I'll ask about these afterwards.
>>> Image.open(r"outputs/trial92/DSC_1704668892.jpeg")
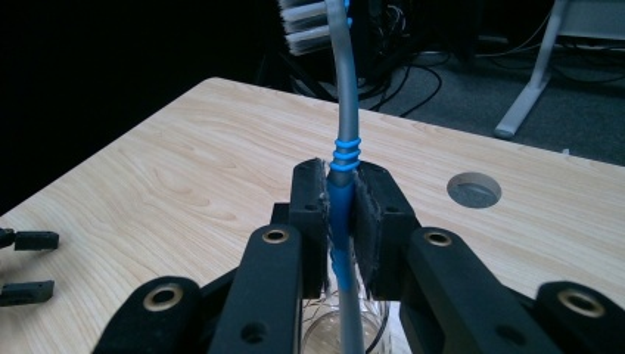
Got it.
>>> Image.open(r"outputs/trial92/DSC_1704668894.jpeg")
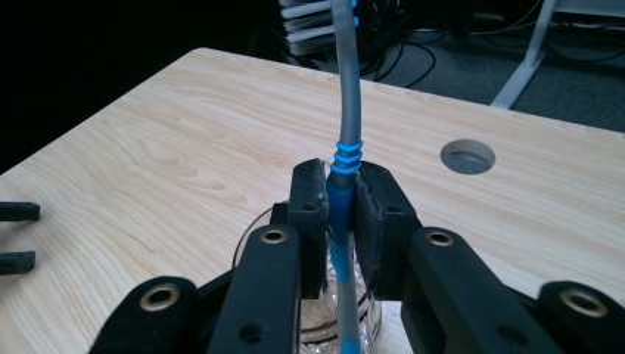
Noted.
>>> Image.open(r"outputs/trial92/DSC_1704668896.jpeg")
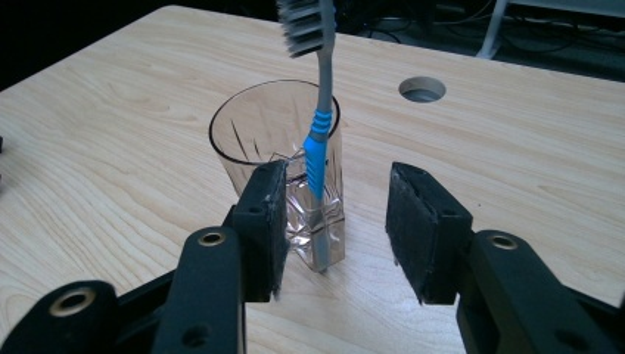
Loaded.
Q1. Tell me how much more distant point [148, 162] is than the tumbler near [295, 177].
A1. Behind the tumbler near [295, 177], at a greater camera distance, sits point [148, 162], by 6.2 inches.

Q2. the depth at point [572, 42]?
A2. The scene depth at point [572, 42] is 60.7 inches.

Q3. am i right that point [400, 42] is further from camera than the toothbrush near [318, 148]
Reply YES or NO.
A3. YES

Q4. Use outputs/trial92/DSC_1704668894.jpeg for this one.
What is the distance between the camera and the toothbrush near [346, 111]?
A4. Measured from the camera, the toothbrush near [346, 111] is 3.5 inches away.

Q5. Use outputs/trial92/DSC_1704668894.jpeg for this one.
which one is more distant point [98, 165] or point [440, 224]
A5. Depth comparison of point [98, 165] and point [440, 224]: the farther is point [98, 165].

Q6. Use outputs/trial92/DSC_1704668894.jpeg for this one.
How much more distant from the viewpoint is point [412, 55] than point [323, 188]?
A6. Point [412, 55] is more remote from the camera than point [323, 188] by 63.3 inches.

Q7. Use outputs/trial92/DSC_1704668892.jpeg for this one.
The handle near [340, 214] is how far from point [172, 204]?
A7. The distance separating point [172, 204] and the handle near [340, 214] is roughly 14.1 inches.

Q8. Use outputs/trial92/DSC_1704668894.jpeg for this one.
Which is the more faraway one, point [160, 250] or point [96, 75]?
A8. Of point [160, 250] and point [96, 75], the more distant from the viewpoint is point [96, 75].

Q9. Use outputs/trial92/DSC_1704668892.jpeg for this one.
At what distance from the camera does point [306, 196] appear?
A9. The camera sees point [306, 196] at a depth of 3.3 inches.

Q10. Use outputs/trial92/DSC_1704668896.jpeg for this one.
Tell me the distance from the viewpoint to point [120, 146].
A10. The distance between the camera and point [120, 146] comes out to 13.8 inches.

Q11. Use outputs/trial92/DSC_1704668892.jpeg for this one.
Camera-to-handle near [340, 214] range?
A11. From where the picture was taken, the handle near [340, 214] is about 3.9 inches away.

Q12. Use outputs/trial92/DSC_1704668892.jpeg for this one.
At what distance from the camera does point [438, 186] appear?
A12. Measured from the camera, point [438, 186] is 13.2 inches away.

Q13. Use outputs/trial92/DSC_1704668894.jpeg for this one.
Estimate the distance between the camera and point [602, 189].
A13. Point [602, 189] is at a depth of 10.4 inches.

